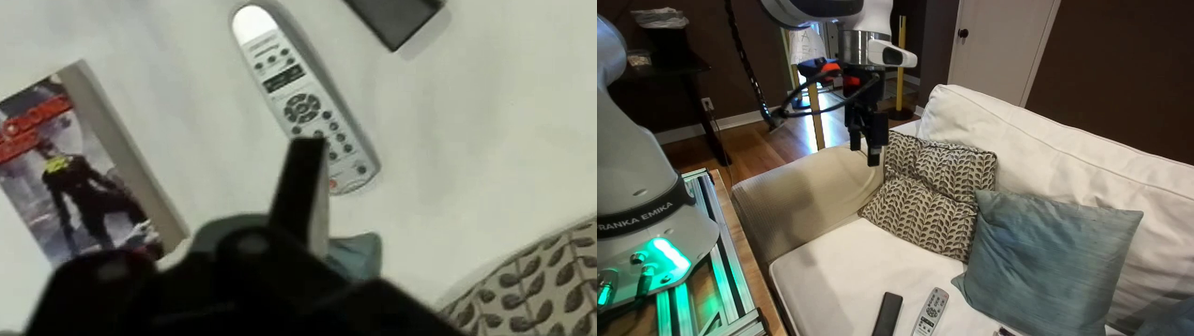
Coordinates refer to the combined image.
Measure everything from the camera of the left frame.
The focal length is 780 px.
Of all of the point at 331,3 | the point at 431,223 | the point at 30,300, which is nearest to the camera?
the point at 331,3

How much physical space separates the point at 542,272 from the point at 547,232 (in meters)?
0.04

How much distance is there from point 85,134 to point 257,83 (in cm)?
14.3

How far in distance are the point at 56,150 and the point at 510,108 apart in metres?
0.36

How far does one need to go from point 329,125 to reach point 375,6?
0.10 m

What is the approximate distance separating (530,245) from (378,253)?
12.3 centimetres

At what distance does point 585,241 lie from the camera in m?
0.57

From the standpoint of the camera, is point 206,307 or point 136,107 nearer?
point 206,307

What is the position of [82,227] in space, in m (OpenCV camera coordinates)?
(-0.176, 0.047, 0.680)

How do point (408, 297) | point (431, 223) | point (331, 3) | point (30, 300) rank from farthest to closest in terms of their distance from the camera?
point (30, 300)
point (431, 223)
point (331, 3)
point (408, 297)

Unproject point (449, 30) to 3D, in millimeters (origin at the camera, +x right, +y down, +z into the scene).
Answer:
(112, -102, 568)

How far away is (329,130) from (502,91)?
0.444 feet

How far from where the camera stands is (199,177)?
0.67 meters

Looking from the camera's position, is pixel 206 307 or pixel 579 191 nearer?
pixel 206 307

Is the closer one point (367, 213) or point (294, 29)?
point (294, 29)

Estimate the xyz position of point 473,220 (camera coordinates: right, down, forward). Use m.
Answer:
(0.139, 0.042, 0.618)

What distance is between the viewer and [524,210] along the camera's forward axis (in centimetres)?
60.4

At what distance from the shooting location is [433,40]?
57.5cm

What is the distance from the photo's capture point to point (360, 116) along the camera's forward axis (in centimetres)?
61.2

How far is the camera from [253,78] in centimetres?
60.6

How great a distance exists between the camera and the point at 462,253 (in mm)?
631

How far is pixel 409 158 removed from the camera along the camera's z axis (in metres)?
0.61

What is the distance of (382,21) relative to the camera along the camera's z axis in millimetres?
559
